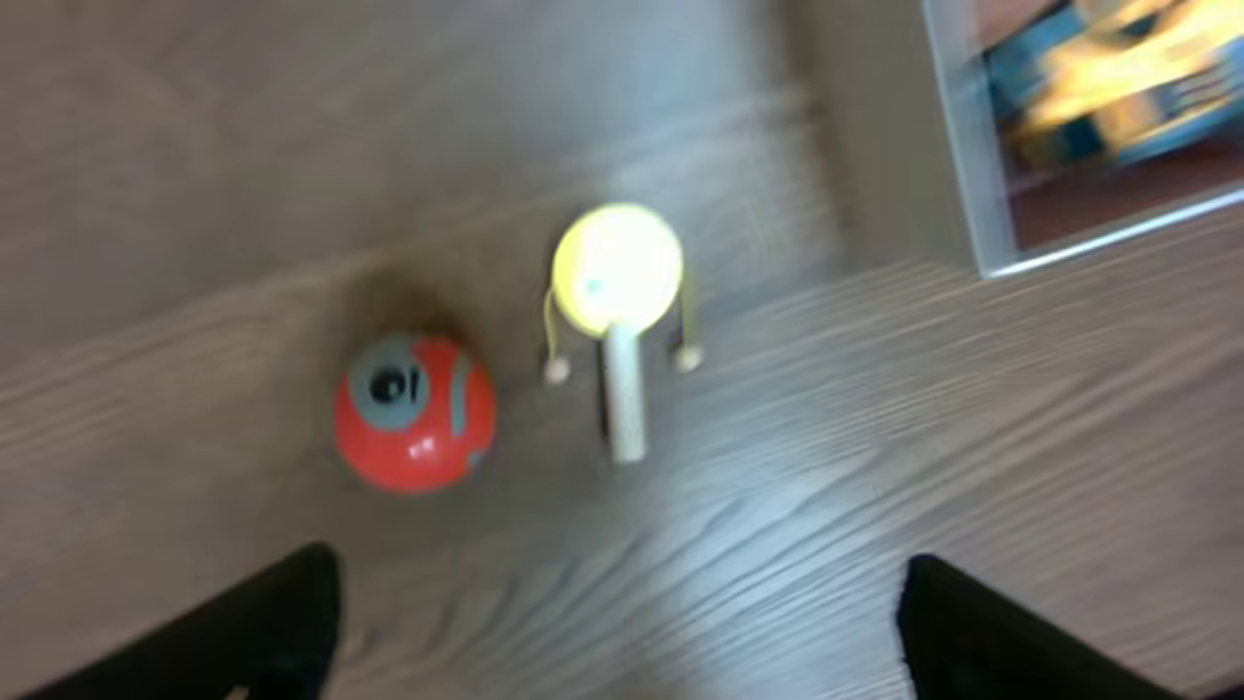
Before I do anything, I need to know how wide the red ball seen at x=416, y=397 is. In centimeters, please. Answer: 5.3 cm.
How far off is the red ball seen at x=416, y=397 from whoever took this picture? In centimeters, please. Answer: 21.2 cm.
